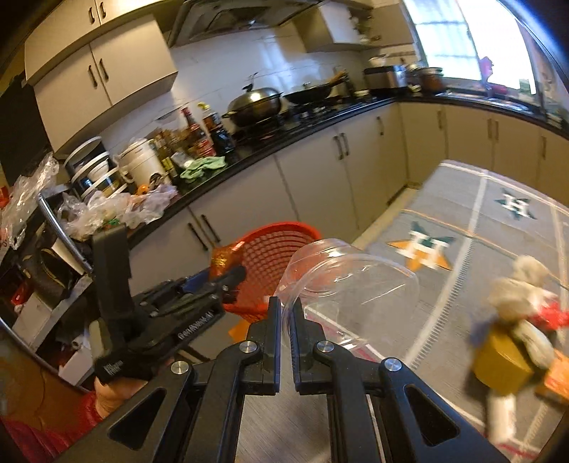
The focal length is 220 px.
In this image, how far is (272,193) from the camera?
882 millimetres

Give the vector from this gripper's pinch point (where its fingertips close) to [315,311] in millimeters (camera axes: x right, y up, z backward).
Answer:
(24, -12, -25)

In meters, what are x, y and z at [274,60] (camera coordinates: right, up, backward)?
(-0.043, 1.285, -1.104)

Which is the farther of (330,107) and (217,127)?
(330,107)

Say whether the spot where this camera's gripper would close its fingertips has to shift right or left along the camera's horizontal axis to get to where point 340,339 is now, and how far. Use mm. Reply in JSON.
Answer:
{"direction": "right", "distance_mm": 40}

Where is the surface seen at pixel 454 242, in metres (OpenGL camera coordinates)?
(0.255, 0.005, -0.245)

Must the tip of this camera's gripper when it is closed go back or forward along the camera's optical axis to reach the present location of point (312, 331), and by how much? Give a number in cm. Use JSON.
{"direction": "back", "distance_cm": 3.9}

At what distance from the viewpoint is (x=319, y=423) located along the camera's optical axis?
152 millimetres

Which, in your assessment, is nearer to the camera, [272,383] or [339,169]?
[272,383]

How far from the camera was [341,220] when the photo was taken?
120.3 cm

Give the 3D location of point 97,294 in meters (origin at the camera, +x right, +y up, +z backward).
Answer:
(-0.122, -0.032, -0.105)

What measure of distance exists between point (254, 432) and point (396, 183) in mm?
1694

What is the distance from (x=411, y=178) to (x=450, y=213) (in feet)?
4.97

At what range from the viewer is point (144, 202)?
2.008 feet

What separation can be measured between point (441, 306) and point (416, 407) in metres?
0.20

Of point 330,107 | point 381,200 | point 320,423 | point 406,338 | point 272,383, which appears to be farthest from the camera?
point 381,200

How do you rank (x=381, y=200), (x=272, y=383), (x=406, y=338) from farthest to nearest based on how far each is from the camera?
(x=381, y=200), (x=406, y=338), (x=272, y=383)

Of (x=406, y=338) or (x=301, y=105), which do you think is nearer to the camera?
(x=406, y=338)

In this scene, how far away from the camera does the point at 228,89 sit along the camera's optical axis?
104.8 cm

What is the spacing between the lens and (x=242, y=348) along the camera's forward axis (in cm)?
7.6

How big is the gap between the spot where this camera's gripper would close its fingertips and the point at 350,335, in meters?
0.06

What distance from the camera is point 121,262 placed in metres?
0.12

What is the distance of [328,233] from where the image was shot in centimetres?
117.1

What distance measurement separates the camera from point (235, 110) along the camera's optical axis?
88.8cm

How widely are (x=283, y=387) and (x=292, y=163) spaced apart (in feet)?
2.79

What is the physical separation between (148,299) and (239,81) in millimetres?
1393

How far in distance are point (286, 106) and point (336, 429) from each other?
5.236 feet
